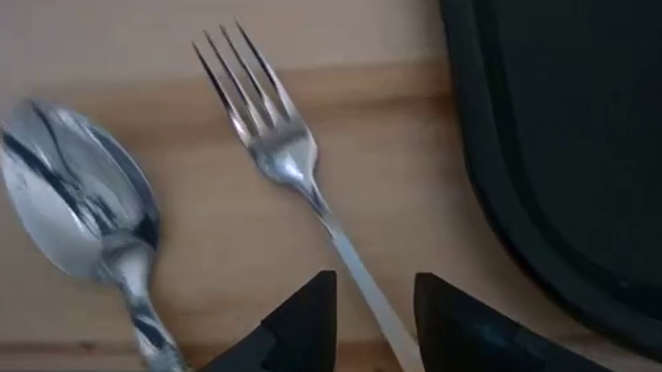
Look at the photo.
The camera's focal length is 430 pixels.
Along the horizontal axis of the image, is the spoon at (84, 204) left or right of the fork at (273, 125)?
Left.
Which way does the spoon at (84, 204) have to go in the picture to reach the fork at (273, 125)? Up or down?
Up.
